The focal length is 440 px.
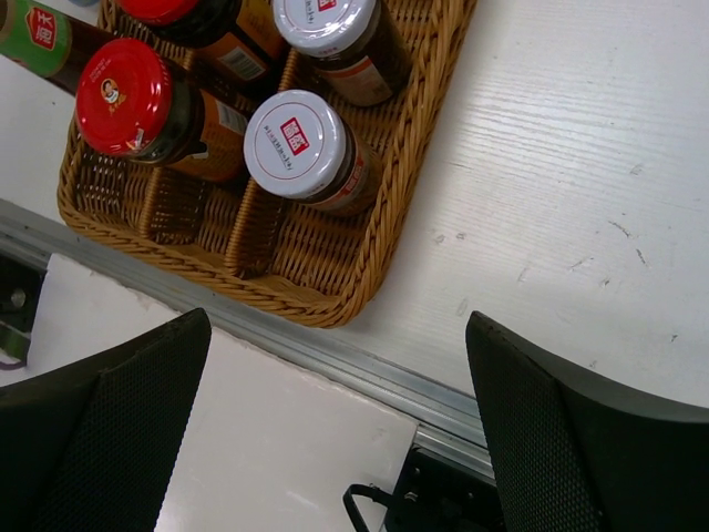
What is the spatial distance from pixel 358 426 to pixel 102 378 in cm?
27.1

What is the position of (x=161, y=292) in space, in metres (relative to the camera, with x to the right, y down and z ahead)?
(-0.182, 0.018, 0.406)

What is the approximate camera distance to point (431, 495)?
316 mm

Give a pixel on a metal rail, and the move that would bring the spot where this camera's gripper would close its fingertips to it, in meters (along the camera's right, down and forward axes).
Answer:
(366, 360), offset (0.015, 0.052, 0.190)

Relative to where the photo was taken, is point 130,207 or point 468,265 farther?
point 130,207

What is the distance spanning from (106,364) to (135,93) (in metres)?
0.194

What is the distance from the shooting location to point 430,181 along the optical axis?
0.324 m

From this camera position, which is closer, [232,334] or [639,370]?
[639,370]

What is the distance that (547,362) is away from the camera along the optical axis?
0.323ft

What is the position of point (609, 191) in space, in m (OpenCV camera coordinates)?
(0.168, -0.054, 0.284)

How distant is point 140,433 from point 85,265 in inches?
16.05

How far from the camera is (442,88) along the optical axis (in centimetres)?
29.7

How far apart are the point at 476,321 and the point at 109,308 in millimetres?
400

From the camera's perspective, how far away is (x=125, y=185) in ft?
1.350

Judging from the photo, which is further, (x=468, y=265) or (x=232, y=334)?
(x=232, y=334)

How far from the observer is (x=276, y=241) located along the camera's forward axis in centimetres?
35.5

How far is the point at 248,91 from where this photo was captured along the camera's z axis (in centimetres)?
33.1

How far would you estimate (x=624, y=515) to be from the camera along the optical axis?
2.61 inches
